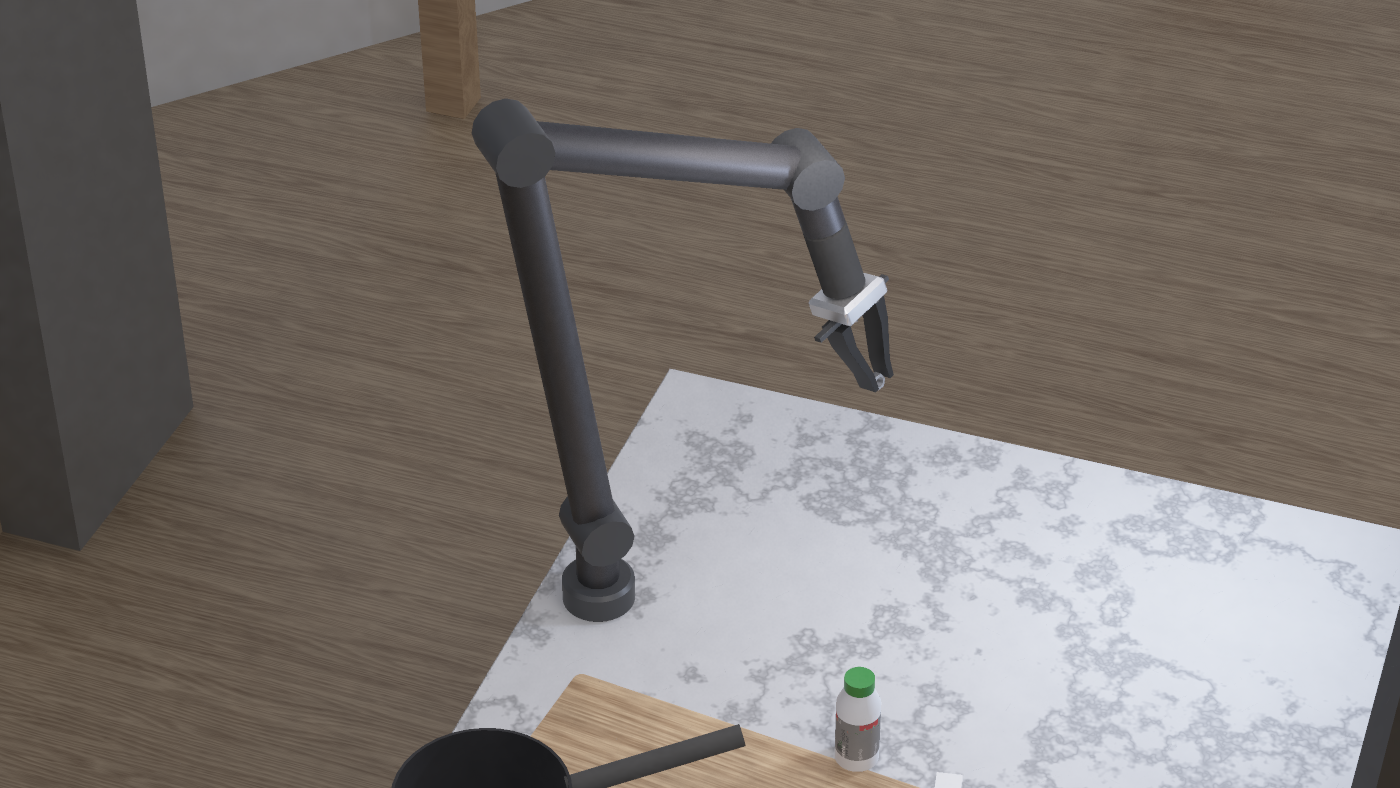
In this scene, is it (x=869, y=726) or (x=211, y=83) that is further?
(x=211, y=83)

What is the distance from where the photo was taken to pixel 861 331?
4694 millimetres

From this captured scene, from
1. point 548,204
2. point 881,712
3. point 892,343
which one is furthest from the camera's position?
point 892,343

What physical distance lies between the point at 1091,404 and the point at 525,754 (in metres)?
1.860

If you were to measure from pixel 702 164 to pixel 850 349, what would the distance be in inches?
12.07

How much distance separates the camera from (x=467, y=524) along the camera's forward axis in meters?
4.341

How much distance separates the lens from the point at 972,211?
494.5cm

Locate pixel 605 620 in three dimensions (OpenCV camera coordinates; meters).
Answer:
(-0.098, 0.235, 3.127)

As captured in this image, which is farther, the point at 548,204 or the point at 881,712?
the point at 881,712

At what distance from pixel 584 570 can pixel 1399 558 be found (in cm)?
86.8

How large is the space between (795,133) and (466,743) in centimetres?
68.0

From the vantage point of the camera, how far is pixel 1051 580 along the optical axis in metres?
3.179

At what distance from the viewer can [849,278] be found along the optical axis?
304.1cm

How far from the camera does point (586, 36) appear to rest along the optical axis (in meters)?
5.374

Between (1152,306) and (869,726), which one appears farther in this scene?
(1152,306)

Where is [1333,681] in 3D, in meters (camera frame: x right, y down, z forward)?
(0.643, 0.292, 3.058)

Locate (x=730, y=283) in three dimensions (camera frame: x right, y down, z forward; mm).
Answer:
(49, -176, 4793)

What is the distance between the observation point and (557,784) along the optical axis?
2.867 m

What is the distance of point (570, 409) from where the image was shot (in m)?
2.957

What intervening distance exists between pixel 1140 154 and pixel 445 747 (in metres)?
2.519

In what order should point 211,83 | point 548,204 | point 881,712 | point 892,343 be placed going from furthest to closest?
point 211,83, point 892,343, point 881,712, point 548,204

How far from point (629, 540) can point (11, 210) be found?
1.246m

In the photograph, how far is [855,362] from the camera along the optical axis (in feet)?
10.165
